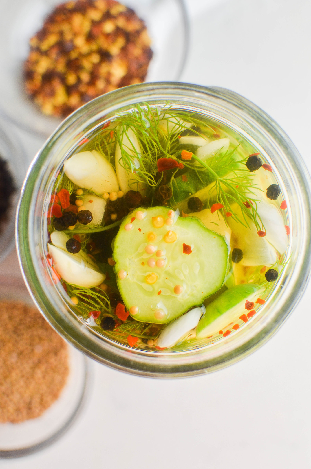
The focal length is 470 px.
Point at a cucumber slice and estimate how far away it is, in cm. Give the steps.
Position in the image: (176, 263)
Edges: (114, 268), (228, 258)
Span in pixels = √((228 - 114)² + (268 - 258)²) = 114 px
Actual span ≈ 3.5 cm
Depth = focal length × actual span / span in pixels = 470 × 3.5 / 114 = 14.4 cm
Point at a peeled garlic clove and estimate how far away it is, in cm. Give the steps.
Position in the image: (74, 269)
Edges: (48, 251), (99, 284)
Span in pixels = √((99 - 48)² + (284 - 251)²) = 61 px
Actual span ≈ 1.9 cm
Depth = focal length × actual span / span in pixels = 470 × 1.9 / 61 = 14.6 cm
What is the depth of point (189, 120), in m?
0.158
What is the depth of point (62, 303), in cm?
15.4
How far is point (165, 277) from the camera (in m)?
0.146
